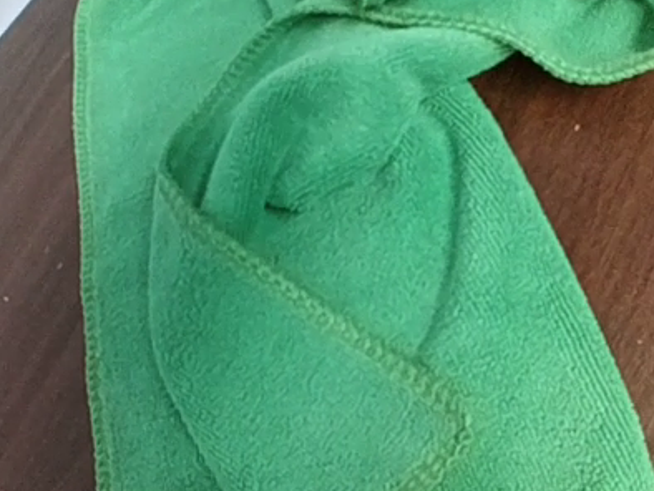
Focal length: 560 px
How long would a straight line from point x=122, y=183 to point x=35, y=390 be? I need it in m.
0.080 m.
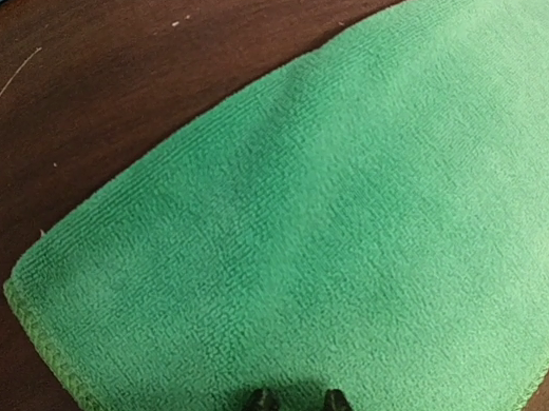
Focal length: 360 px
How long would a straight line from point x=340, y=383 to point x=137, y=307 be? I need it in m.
0.064 m.
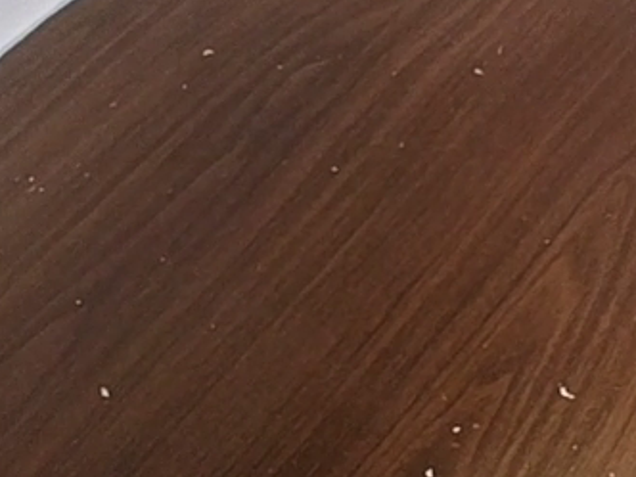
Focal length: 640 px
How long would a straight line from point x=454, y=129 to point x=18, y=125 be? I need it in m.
0.282 m.
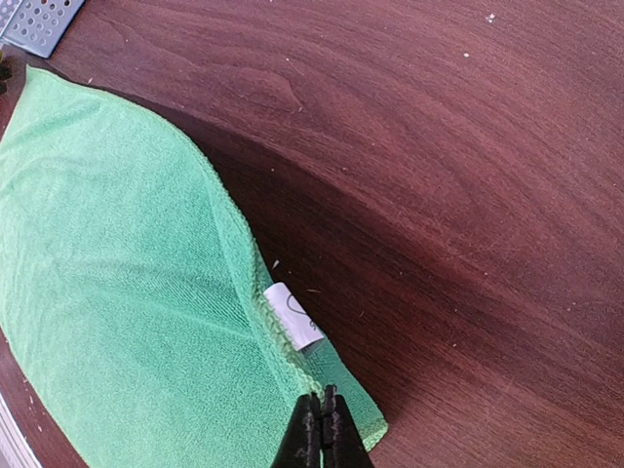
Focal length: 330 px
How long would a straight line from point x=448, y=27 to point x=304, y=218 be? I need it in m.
0.138 m.
